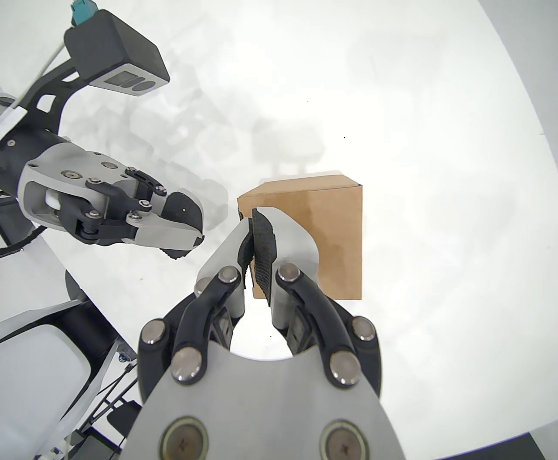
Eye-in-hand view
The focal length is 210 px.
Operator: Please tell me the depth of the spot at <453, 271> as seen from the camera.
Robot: 0.21 m
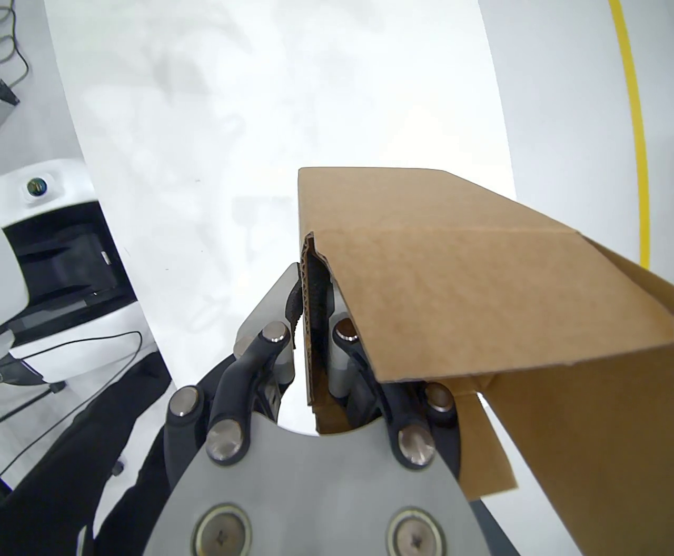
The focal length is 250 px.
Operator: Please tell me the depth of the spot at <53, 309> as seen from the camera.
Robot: 0.62 m
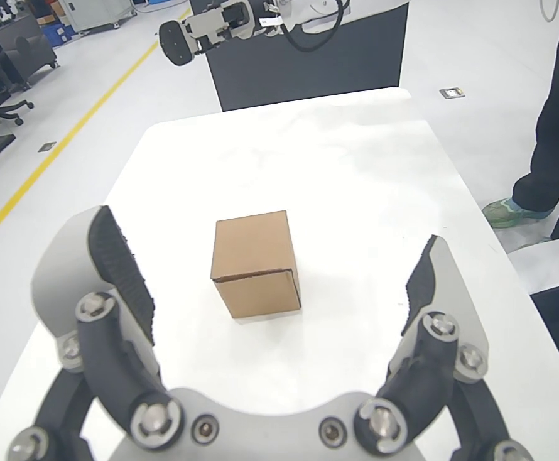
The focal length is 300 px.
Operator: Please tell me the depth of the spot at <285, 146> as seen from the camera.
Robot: 0.56 m
